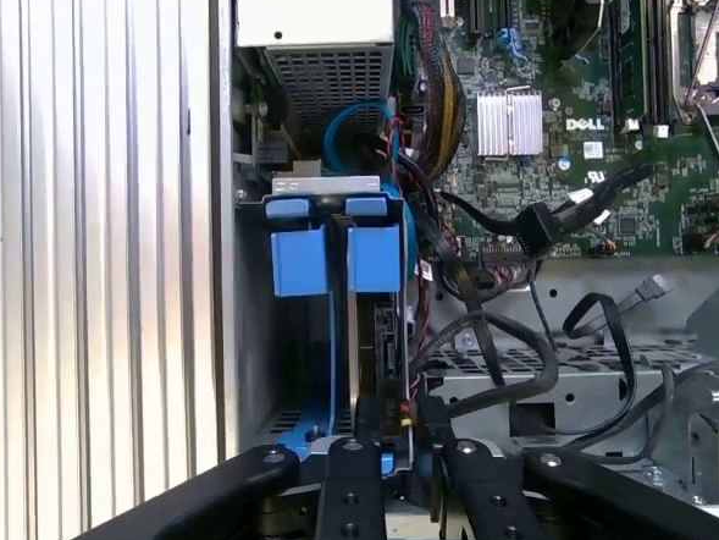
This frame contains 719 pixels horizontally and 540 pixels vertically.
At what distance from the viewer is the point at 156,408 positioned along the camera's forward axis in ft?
1.158

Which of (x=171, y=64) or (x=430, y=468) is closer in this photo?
(x=430, y=468)

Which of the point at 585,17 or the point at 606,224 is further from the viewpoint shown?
the point at 606,224

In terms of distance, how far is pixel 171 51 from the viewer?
35.5cm

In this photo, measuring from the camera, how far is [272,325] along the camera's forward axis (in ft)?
0.845

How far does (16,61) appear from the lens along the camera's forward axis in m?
0.355

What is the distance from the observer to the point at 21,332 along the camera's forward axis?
354 mm

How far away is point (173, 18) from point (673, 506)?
403 millimetres

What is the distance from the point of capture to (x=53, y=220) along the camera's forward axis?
13.96 inches

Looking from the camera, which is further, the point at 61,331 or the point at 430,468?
the point at 61,331

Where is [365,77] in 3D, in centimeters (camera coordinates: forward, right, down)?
(21.9, 0.3, -8.8)

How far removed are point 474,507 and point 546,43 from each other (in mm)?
330

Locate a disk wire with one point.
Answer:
[403, 417]

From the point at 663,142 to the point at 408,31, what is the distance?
19.3 cm

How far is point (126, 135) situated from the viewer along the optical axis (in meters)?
0.354

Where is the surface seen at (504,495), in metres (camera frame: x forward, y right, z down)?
(0.091, 0.028, 0.043)

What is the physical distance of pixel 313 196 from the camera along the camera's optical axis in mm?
197

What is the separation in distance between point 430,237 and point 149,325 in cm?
23.1
